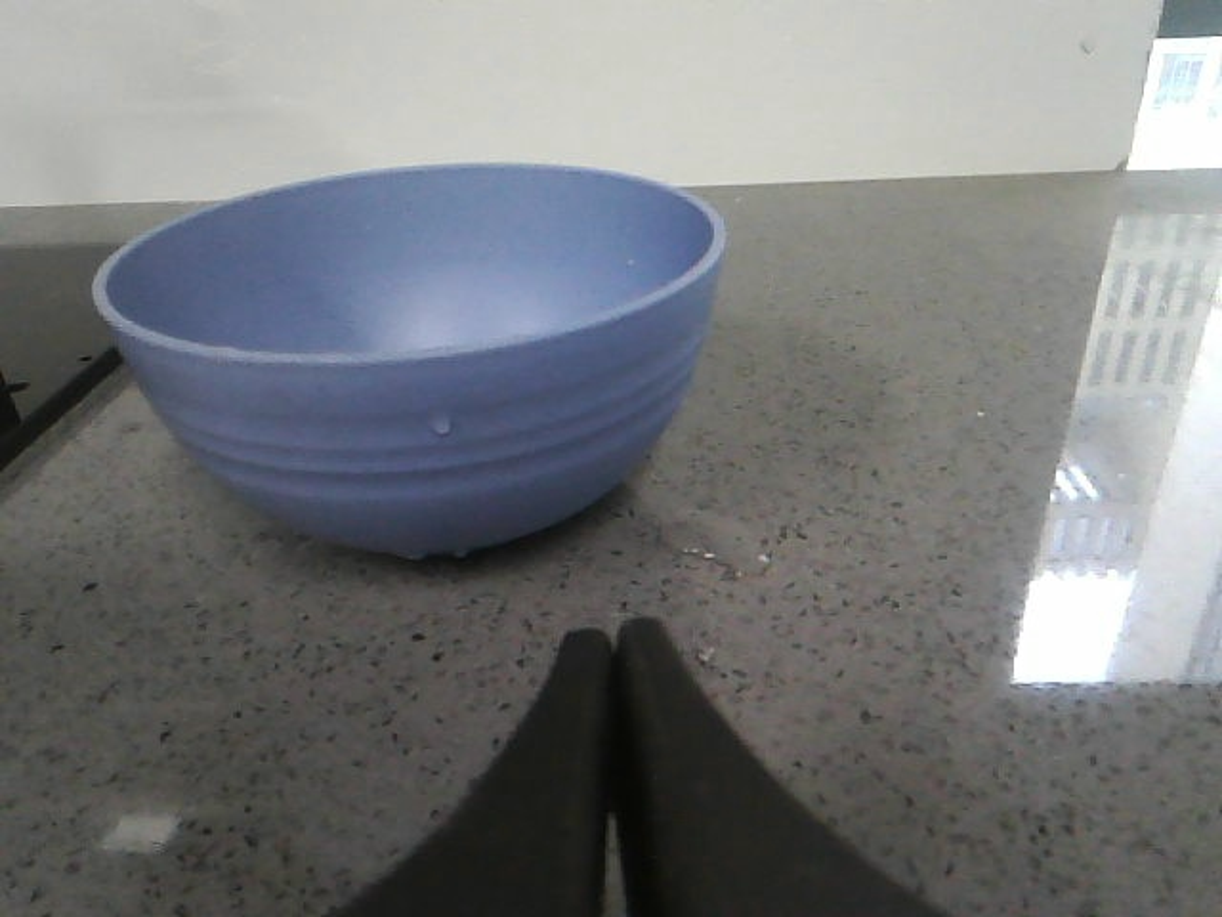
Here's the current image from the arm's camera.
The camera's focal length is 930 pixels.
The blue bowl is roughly 4.8 inches across.
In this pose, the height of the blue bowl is 3.0 inches.
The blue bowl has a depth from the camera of 6.7 inches.
